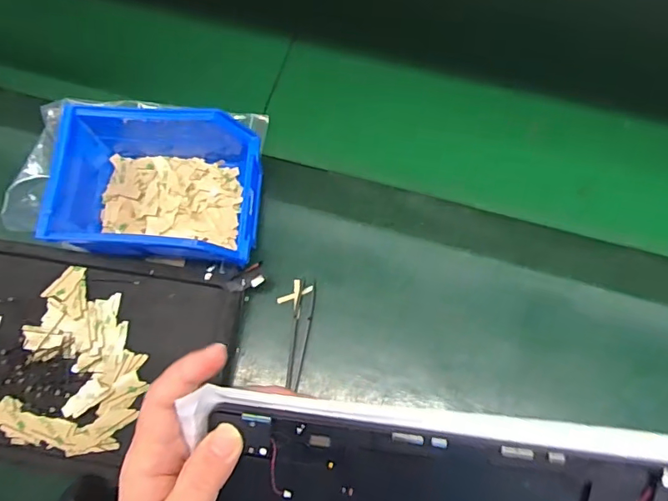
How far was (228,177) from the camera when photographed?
1.425ft

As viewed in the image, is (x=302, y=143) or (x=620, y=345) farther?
(x=302, y=143)

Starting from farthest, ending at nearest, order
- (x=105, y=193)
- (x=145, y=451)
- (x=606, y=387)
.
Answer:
(x=105, y=193) > (x=606, y=387) > (x=145, y=451)

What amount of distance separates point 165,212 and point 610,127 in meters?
0.395

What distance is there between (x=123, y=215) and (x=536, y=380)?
0.354m

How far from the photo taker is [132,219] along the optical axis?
0.426m

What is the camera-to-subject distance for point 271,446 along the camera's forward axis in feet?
0.790

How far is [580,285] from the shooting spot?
0.395 metres

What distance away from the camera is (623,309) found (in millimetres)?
387

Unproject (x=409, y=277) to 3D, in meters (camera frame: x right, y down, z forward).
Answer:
(0.058, 0.021, 0.398)

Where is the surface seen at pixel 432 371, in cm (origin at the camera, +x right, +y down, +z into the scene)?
(7.3, 9.0, 37.9)

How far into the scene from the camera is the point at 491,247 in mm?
408

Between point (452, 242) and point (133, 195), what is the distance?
268 millimetres

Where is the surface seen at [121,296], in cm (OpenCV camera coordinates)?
(-17.1, 3.7, 40.4)

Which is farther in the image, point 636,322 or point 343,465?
point 636,322

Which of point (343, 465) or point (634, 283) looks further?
point (634, 283)

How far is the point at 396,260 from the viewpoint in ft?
1.322

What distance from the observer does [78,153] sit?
39.3 centimetres

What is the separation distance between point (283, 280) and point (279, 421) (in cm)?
17.6

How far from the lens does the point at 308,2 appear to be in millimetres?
979

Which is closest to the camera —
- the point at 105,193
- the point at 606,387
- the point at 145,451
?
the point at 145,451

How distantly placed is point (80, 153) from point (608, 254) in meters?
0.422

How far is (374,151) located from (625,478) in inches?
12.36
